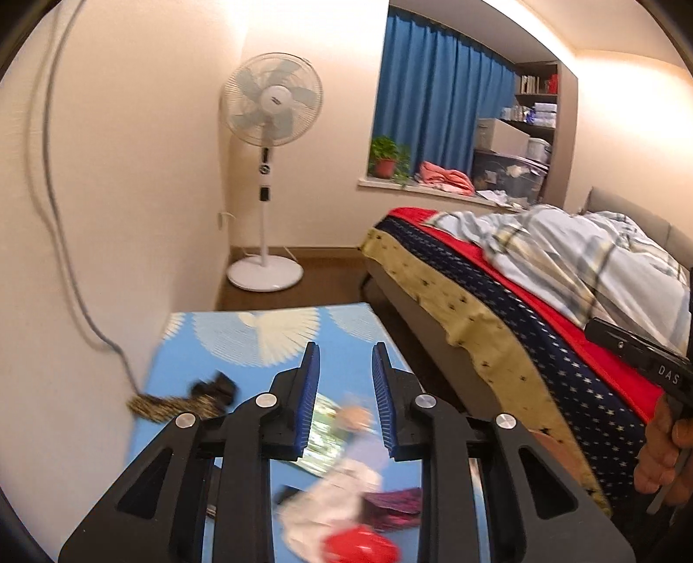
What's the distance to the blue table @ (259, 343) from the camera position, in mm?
~480 mm
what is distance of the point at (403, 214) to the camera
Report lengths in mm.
~1042 mm
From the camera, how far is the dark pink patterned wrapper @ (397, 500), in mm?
~231 mm
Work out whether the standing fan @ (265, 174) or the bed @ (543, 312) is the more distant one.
The standing fan
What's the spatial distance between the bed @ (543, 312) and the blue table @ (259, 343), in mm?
~574 mm
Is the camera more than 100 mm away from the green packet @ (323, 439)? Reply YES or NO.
YES
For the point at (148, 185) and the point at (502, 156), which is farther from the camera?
The point at (502, 156)
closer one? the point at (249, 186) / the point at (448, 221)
The point at (448, 221)
